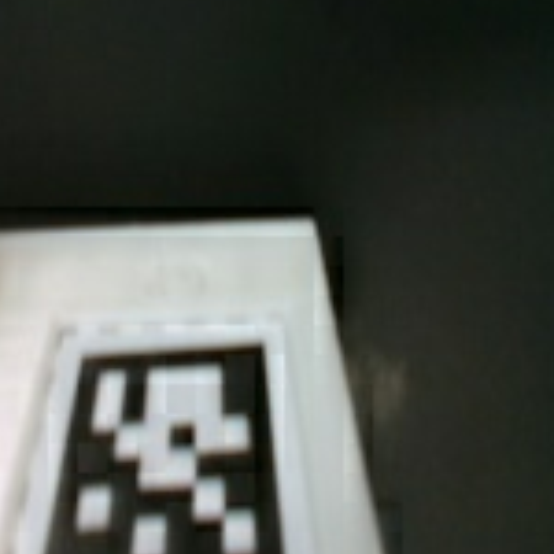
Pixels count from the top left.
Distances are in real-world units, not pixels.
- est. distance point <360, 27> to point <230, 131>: 0.8 in
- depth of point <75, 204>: 3.3 in
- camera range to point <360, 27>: 3.2 in
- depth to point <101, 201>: 3.3 in
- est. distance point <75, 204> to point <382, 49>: 1.8 in
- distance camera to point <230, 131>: 3.3 in
